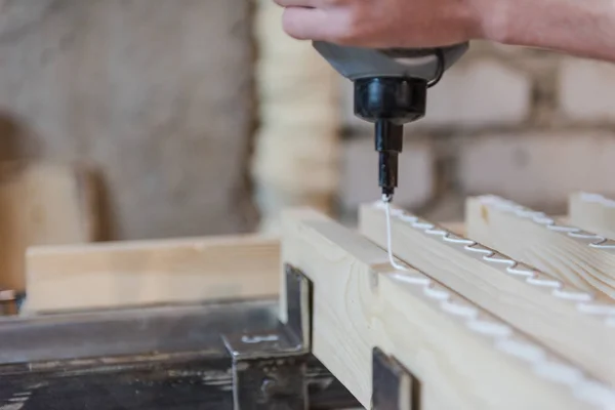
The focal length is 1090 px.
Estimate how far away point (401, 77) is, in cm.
77.0
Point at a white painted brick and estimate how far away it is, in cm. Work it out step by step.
Pixel: (467, 97)
Edges: (344, 110), (531, 89)
Size in pixels = sqrt((531 - 344)^2 + (110 - 89)^2) = 188 px
Real size ≈ 24.4 cm
Distance = focal length * real size / size in pixels = 1090 * 24.4 / 188 = 141.5 cm
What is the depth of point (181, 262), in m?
1.06
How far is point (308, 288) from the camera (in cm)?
86.7
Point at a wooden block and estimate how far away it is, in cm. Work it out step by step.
Pixel: (151, 273)
Edges: (28, 281), (278, 264)
Size in pixels = sqrt((278 - 28)^2 + (281 - 264)^2) = 251 px
Real size ≈ 24.2 cm
Distance = focal length * real size / size in pixels = 1090 * 24.2 / 251 = 105.1 cm
